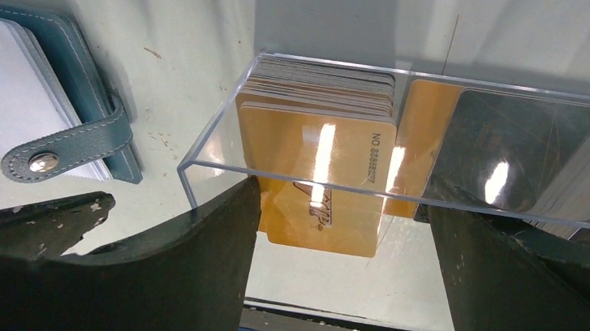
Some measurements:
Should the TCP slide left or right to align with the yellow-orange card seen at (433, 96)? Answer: Right!
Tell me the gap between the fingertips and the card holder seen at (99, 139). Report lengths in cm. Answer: 11.1 cm.
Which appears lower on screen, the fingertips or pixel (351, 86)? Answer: The fingertips.
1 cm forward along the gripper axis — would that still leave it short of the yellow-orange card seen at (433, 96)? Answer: Yep
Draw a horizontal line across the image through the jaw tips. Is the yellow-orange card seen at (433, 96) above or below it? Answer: Above.
